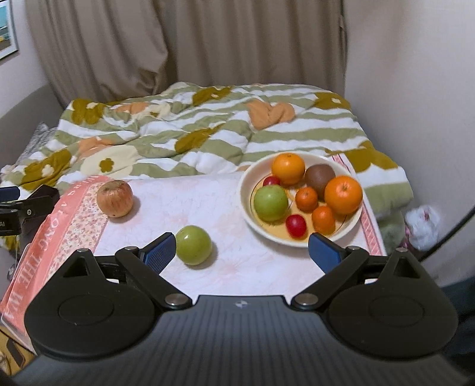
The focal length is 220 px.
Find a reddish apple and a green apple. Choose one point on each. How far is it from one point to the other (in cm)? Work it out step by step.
Reddish apple: at (296, 224), depth ≈ 29.7 cm
Green apple: at (193, 241), depth ≈ 27.3 cm
Offset across the image ≈ 13.8 cm
Depth offset = 29.7 − 27.3 = 2.4 cm
Total distance = √(offset across the image² + depth offset²) = √(13.8² + 2.4²) = 14.0 cm
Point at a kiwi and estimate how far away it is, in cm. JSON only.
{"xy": [317, 175], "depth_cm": 34.5}
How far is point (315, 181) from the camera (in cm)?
34.3
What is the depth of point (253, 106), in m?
0.925
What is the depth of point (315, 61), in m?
1.229
